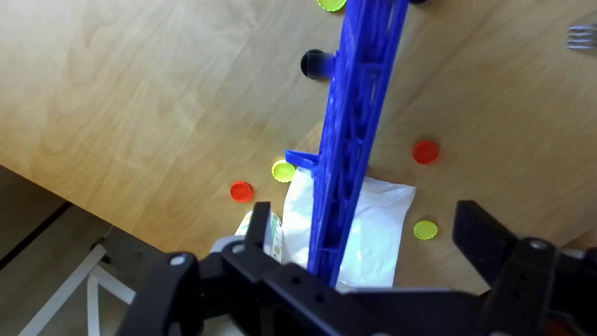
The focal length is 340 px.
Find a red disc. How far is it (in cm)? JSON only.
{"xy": [426, 150], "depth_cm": 41.7}
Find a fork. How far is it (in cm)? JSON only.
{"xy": [583, 31], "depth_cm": 33.9}
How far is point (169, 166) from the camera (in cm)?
46.8
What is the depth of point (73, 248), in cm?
118.5
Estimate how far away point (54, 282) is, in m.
1.109
